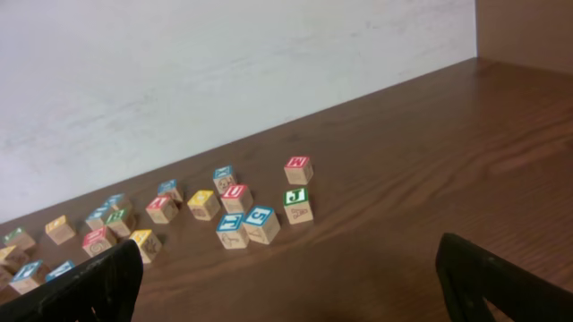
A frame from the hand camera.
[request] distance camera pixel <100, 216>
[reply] It's roughly 45.0cm from the lens.
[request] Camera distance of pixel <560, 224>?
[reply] It's roughly 25.7cm from the lens.
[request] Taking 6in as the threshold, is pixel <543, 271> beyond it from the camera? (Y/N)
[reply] Y
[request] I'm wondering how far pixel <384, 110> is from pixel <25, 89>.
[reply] Estimated: 64.6cm.
